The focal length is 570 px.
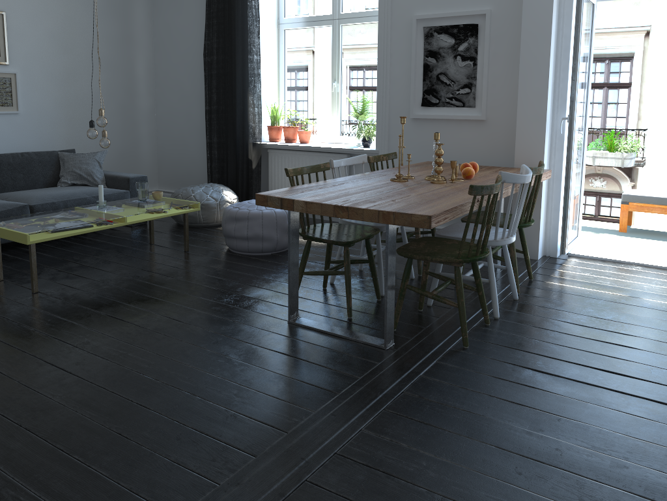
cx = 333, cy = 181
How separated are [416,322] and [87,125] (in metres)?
4.66

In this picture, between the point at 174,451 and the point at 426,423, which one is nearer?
the point at 174,451

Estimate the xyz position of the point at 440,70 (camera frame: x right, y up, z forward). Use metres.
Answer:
(0.93, 0.96, 4.95)

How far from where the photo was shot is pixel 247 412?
224 centimetres

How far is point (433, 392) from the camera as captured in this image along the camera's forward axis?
7.91ft

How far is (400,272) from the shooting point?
4.12 meters

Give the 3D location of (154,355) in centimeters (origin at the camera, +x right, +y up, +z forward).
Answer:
(-86, -83, 274)

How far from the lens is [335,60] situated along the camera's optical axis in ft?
19.9

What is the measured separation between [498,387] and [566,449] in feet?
1.52

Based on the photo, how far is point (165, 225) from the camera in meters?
5.61

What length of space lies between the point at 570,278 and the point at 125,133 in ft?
16.6

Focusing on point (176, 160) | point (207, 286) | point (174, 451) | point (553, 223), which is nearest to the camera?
point (174, 451)

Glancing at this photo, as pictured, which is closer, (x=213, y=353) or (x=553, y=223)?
(x=213, y=353)

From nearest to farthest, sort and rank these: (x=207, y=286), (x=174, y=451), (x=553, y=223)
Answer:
1. (x=174, y=451)
2. (x=207, y=286)
3. (x=553, y=223)

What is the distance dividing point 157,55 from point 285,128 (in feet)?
6.60

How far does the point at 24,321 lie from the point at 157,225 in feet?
8.20

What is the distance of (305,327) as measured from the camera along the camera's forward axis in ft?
10.1

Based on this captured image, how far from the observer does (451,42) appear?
4.87m

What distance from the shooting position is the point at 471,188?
2.70 meters

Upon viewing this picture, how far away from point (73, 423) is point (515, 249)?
106 inches

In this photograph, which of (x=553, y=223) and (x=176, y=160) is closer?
(x=553, y=223)

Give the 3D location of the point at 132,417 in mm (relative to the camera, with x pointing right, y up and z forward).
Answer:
(-771, -901, 2201)

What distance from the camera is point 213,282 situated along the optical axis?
3847 mm
